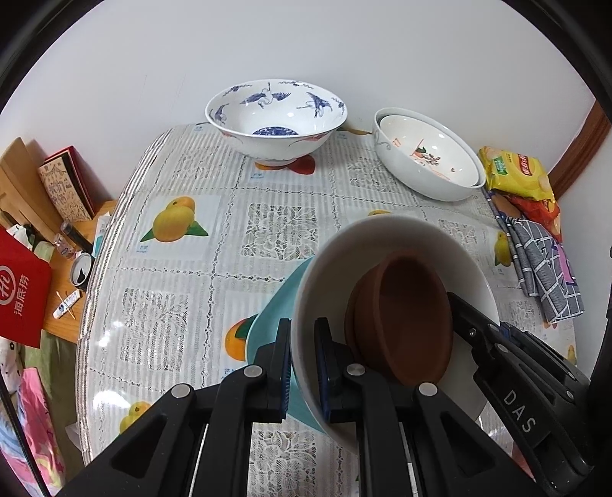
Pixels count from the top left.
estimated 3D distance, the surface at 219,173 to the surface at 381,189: 0.223 metres
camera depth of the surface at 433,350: 0.109 metres
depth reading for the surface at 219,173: 0.286 metres
